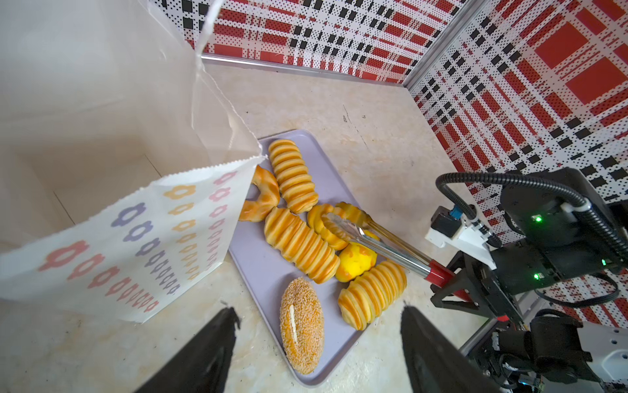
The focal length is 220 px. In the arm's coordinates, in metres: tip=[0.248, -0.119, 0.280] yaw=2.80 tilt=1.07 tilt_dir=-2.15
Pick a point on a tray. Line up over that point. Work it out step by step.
Tray: pixel (258, 269)
Where the gripper would land: (241, 335)
Gap right in the image ≈ 0.013 m
Gap up in the image ≈ 0.085 m
Image right, in the arm's axes = (cos(yaw), sin(yaw)) = (cos(2.80), sin(2.80)) = (-0.942, 0.335)
Image up, in the arm's axes = (-sin(yaw), cos(yaw)) = (-0.335, -0.942)
Move = gap right × image right + gap up × image up = 0.013 × (-0.942, 0.335) + 0.085 × (-0.335, -0.942) = (-0.041, -0.076) m
Target = tip + move = (0.248, -0.119) + (-0.041, -0.076) = (0.207, -0.195) m
Distance to move = √((-0.041)² + (-0.076)²) = 0.086 m
Lined up before moving (within 0.02 m)? 0.086 ≥ 0.02, so no
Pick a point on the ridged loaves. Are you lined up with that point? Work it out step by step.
Ridged loaves: pixel (301, 245)
Where the gripper would land: (241, 335)
Gap right in the image ≈ 0.069 m
Gap up in the image ≈ 0.116 m
Image right, in the arm's axes = (cos(yaw), sin(yaw)) = (cos(2.80), sin(2.80)) = (-0.942, 0.335)
Image up, in the arm's axes = (-sin(yaw), cos(yaw)) = (-0.335, -0.942)
Move = gap right × image right + gap up × image up = 0.069 × (-0.942, 0.335) + 0.116 × (-0.335, -0.942) = (-0.104, -0.086) m
Target = tip + move = (0.248, -0.119) + (-0.104, -0.086) = (0.144, -0.205) m
Distance to move = √((-0.104)² + (-0.086)²) = 0.135 m
Lined up (within 0.02 m)? 0.135 ≥ 0.02, so no
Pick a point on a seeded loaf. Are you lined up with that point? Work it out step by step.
Seeded loaf: pixel (301, 325)
Where the gripper would land: (241, 335)
Gap right in the image ≈ 0.070 m
Gap up in the image ≈ 0.010 m
Image right, in the arm's axes = (cos(yaw), sin(yaw)) = (cos(2.80), sin(2.80)) = (-0.942, 0.335)
Image up, in the arm's axes = (-sin(yaw), cos(yaw)) = (-0.335, -0.942)
Move = gap right × image right + gap up × image up = 0.070 × (-0.942, 0.335) + 0.010 × (-0.335, -0.942) = (-0.069, 0.014) m
Target = tip + move = (0.248, -0.119) + (-0.069, 0.014) = (0.179, -0.105) m
Distance to move = √((-0.069)² + 0.014²) = 0.070 m
Lined up (within 0.02 m)? 0.070 ≥ 0.02, so no
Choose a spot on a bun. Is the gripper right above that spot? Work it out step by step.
Bun: pixel (355, 262)
Where the gripper would land: (241, 335)
Gap right in the image ≈ 0.173 m
Gap up in the image ≈ 0.102 m
Image right, in the arm's axes = (cos(yaw), sin(yaw)) = (cos(2.80), sin(2.80)) = (-0.942, 0.335)
Image up, in the arm's axes = (-sin(yaw), cos(yaw)) = (-0.335, -0.942)
Move = gap right × image right + gap up × image up = 0.173 × (-0.942, 0.335) + 0.102 × (-0.335, -0.942) = (-0.197, -0.038) m
Target = tip + move = (0.248, -0.119) + (-0.197, -0.038) = (0.051, -0.157) m
Distance to move = √((-0.197)² + (-0.038)²) = 0.201 m
Lined up (within 0.02 m)? 0.201 ≥ 0.02, so no
